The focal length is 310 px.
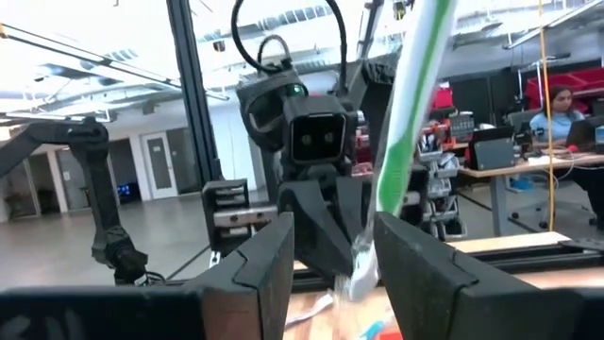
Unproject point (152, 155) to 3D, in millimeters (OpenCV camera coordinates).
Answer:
(-2536, -264, 5085)

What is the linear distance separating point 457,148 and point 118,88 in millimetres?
4877

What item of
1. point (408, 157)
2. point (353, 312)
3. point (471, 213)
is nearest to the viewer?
point (408, 157)

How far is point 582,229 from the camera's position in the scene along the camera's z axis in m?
2.573

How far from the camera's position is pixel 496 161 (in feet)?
6.452

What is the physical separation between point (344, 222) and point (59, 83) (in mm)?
5563

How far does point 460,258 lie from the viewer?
6.9 centimetres

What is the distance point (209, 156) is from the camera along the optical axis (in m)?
0.611

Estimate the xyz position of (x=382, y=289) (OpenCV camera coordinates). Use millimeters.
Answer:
(151, 226, 579)

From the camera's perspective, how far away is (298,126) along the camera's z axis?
236 millimetres

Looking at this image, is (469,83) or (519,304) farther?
(469,83)

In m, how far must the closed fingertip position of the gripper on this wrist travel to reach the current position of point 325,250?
0.094

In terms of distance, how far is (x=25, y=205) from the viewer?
15.957 ft

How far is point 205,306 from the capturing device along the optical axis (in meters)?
0.035

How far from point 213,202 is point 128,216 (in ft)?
19.458

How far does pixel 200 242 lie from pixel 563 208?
13.585 feet

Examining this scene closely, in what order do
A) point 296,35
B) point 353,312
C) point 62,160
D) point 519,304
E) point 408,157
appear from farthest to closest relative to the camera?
1. point 62,160
2. point 296,35
3. point 353,312
4. point 408,157
5. point 519,304

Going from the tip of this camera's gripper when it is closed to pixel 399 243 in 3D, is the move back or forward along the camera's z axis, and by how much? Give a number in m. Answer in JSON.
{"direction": "back", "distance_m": 0.027}

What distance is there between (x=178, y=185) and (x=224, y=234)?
17.518ft

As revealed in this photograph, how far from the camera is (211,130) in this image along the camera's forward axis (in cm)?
62.8

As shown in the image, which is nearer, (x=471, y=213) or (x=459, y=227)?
(x=459, y=227)

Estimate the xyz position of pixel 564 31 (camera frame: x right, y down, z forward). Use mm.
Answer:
(3576, -1908, 4134)

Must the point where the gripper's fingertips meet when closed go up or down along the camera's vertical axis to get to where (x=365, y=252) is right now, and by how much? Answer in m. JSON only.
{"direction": "down", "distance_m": 0.026}

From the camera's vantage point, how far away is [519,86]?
13.634ft

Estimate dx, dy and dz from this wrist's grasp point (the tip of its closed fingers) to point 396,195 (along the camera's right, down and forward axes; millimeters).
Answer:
(32, -7, 30)

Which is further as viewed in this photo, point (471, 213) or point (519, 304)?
point (471, 213)

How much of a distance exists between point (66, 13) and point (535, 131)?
468.3 centimetres
